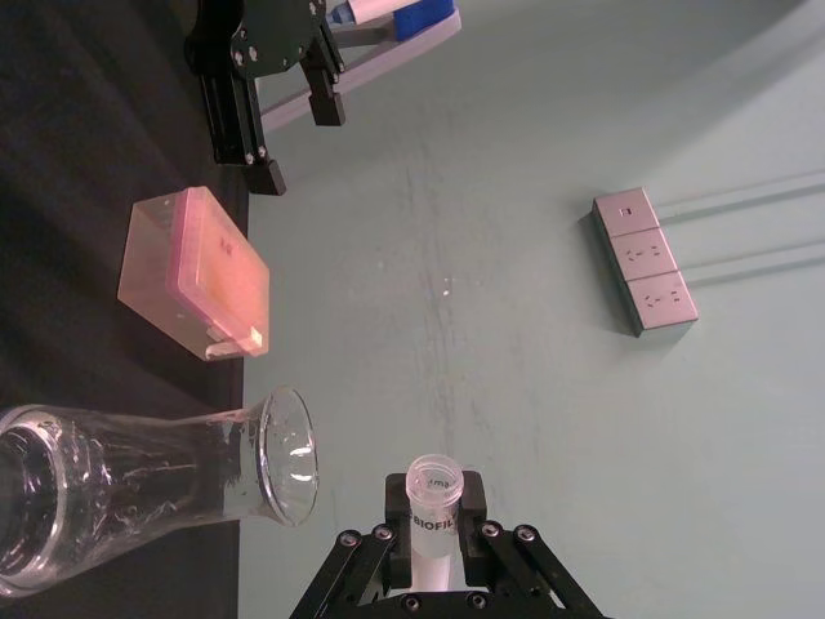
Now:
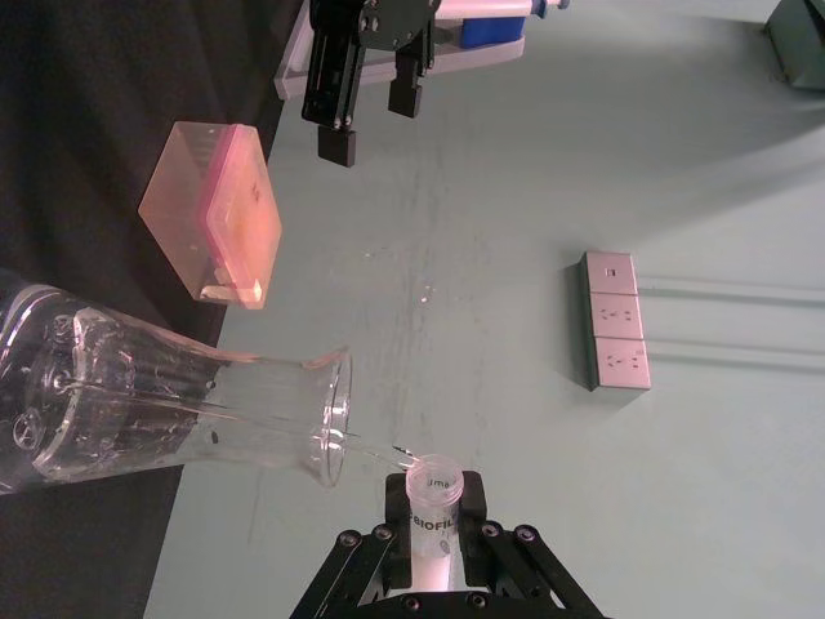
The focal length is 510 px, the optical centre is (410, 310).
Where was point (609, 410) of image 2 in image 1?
[661, 351]
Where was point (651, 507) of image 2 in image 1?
[732, 439]
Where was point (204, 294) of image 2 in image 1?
[210, 354]
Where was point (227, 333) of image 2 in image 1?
[269, 376]
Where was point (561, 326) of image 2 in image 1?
[590, 280]
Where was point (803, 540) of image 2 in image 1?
out of view
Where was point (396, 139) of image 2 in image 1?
[379, 145]
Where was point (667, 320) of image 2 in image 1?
[699, 243]
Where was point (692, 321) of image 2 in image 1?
[727, 237]
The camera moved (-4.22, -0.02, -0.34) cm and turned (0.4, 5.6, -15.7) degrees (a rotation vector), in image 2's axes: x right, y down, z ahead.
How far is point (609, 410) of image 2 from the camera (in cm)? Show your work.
Match in image 1: (661, 351)
Lens distortion: small
Corrected for the turn = (661, 351) rotated by (-0.4, -5.6, 15.7) degrees = (583, 410)
Disparity in x = 583 - 609 = -26 px
Pixels from centre = 583 - 410 = 173 px
Depth = (focal length * move right - pixels from centre * move ahead) / disparity = (510 * (-4.22) - 173 * (-0.34)) / (-26) = (-2152.2 - (-58.82)) / (-26) = -2093.38 / (-26) = 80.5 cm
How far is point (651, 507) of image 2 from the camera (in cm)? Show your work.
Match in image 1: (732, 439)
Lens distortion: small
Corrected for the turn = (732, 439) rotated by (-0.4, -5.6, 15.7) degrees = (623, 508)
Disparity in x = 623 - 651 = -28 px
Pixels from centre = 623 - 410 = 213 px
Depth = (focal length * move right - pixels from centre * move ahead) / disparity = (510 * (-4.22) - 213 * (-0.34)) / (-28) = (-2152.2 - (-72.42)) / (-28) = -2079.78 / (-28) = 74.3 cm
